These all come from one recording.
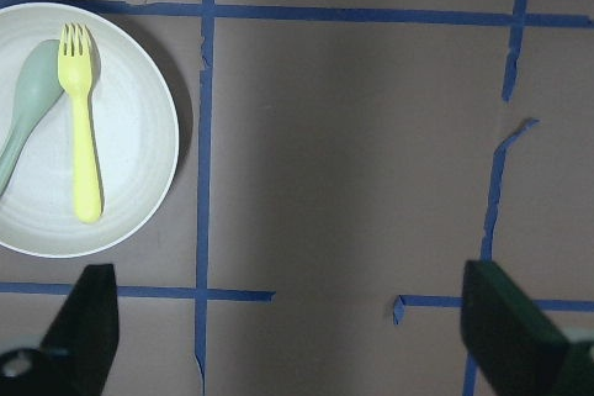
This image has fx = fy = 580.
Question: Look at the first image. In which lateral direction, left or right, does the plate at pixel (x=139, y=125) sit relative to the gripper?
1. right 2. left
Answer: 2

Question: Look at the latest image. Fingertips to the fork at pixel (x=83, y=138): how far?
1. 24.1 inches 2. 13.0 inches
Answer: 2

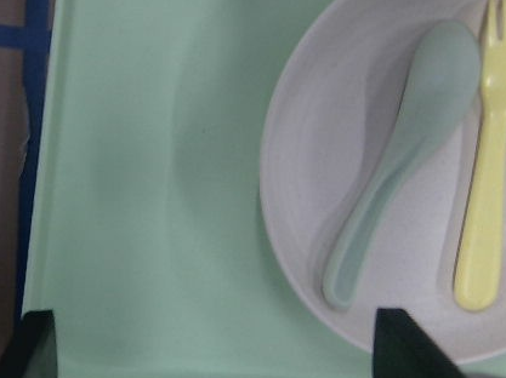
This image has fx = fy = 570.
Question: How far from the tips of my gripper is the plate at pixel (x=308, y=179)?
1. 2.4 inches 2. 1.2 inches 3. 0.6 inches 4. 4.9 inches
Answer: 4

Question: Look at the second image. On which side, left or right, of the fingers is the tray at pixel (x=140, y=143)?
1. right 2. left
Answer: 2

